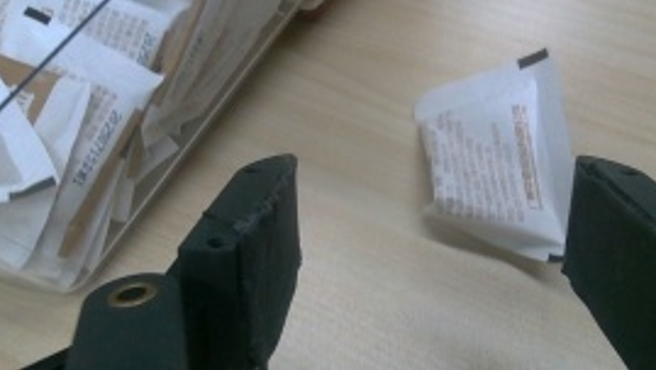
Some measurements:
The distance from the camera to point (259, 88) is 195 millimeters.
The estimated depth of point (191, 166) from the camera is 177 millimeters.
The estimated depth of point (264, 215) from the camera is 81 millimeters.
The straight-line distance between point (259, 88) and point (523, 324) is 120 millimeters.
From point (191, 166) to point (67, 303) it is 52 millimeters.
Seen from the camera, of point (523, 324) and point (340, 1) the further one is point (340, 1).
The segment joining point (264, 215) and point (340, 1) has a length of 163 millimeters.
